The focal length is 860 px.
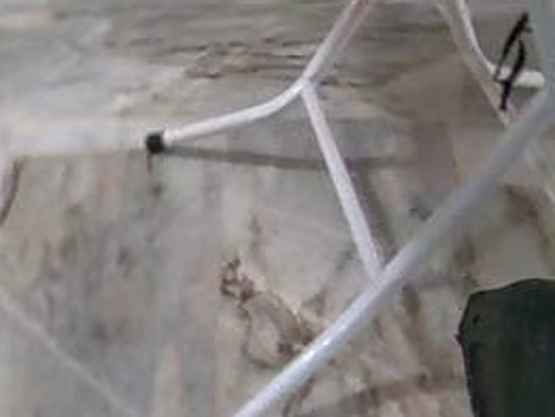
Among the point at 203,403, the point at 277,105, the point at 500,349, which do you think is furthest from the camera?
the point at 277,105

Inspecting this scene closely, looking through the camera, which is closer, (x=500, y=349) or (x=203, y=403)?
(x=500, y=349)

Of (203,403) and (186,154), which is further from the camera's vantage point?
(186,154)

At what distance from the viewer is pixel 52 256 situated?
108.8cm

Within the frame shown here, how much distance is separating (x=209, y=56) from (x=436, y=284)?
1.770 feet

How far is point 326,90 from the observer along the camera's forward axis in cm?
134.6

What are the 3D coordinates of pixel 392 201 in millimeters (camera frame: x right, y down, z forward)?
(145, -7, 1193)

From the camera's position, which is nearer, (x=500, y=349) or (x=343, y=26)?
(x=500, y=349)

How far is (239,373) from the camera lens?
3.212ft

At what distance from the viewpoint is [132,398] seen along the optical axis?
3.101 feet

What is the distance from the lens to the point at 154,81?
134.8 cm

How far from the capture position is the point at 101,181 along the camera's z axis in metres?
1.19

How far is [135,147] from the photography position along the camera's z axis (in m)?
1.24

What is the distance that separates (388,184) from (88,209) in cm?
40.2

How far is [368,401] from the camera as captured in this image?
965 mm

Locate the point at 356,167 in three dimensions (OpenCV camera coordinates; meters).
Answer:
(0.102, -0.054, 1.235)

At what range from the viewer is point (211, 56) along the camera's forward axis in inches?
54.96

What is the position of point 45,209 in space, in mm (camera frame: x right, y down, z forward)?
(-312, 0, 1147)

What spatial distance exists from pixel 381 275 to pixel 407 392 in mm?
174

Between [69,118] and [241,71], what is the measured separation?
0.902ft

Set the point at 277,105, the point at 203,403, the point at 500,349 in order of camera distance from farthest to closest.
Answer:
the point at 277,105
the point at 203,403
the point at 500,349

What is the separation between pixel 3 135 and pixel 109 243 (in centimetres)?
27.7

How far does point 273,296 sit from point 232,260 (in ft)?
0.25
